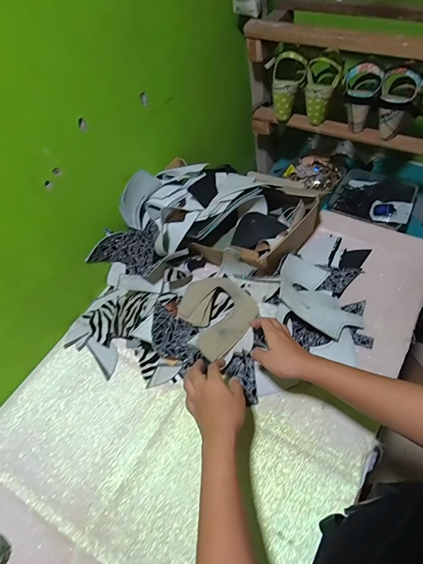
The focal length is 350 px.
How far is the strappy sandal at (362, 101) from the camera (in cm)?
78.0
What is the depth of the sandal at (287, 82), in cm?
83.5
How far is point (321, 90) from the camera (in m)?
0.778
